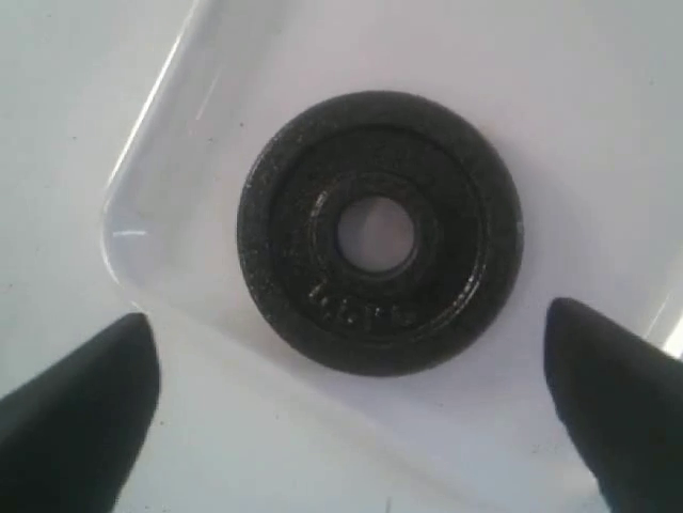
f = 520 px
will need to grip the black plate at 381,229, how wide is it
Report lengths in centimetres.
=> The width across the black plate at 381,229 works out to 9.1 cm.
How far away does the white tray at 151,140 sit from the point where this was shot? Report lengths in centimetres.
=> The white tray at 151,140 sits 18.5 cm from the camera.
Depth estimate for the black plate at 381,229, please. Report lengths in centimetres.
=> Seen from the camera, the black plate at 381,229 lies at a depth of 17.6 cm.
